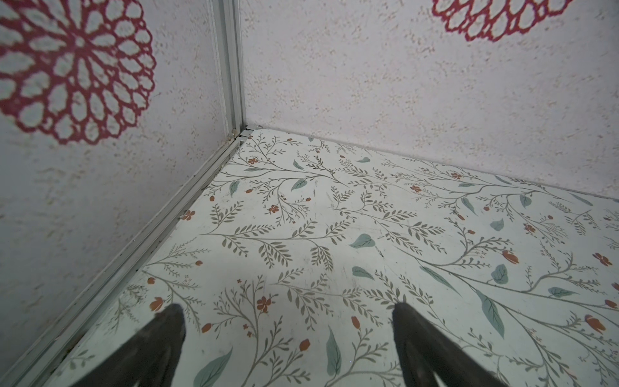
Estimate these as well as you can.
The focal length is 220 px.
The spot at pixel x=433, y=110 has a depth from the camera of 38 centimetres.
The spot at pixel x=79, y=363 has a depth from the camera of 16 centimetres.
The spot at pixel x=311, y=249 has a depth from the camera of 25 centimetres.
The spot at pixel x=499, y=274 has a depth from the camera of 24 centimetres.
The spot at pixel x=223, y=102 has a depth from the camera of 44 centimetres.
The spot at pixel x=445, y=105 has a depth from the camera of 37 centimetres.
